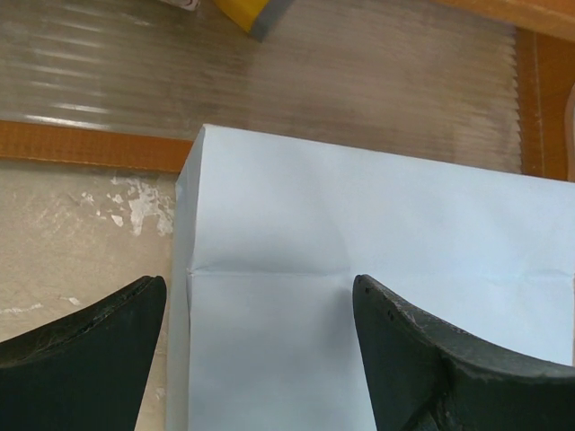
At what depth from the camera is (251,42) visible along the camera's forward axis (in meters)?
0.28

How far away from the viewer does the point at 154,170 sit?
0.22 metres

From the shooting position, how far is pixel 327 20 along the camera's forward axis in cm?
30.0

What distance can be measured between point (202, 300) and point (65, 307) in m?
0.12

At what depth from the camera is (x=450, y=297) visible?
0.18 meters

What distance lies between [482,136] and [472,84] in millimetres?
47

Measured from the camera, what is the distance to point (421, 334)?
88mm

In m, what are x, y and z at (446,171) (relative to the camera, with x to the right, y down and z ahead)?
(0.073, -0.020, 0.180)

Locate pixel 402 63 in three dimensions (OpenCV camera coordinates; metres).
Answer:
(0.094, -0.125, 0.321)

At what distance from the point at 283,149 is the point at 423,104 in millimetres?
217

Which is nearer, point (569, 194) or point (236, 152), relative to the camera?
point (236, 152)

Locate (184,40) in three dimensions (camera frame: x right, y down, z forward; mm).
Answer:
(-69, -118, 258)

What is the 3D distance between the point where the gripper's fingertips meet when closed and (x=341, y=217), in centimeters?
4.3

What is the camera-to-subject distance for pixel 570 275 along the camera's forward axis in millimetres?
206

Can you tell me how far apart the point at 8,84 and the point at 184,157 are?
11.0 cm

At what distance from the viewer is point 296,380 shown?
150 mm

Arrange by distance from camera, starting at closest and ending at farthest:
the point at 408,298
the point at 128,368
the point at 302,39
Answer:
the point at 128,368, the point at 408,298, the point at 302,39

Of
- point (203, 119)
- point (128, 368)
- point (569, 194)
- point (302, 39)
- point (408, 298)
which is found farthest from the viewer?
point (302, 39)

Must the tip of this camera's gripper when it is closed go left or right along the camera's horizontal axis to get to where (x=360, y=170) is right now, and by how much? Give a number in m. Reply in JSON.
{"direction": "right", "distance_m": 0.042}

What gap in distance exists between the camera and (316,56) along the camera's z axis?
293 mm

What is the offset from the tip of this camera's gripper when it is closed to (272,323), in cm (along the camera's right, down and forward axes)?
(0.6, 1.6, 0.1)

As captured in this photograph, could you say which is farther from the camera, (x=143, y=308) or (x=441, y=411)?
(x=143, y=308)

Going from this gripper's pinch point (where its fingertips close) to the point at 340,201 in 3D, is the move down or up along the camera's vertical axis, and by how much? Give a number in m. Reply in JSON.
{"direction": "up", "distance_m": 0.031}

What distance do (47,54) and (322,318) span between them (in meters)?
0.22

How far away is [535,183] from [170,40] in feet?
0.77

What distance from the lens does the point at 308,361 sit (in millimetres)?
153
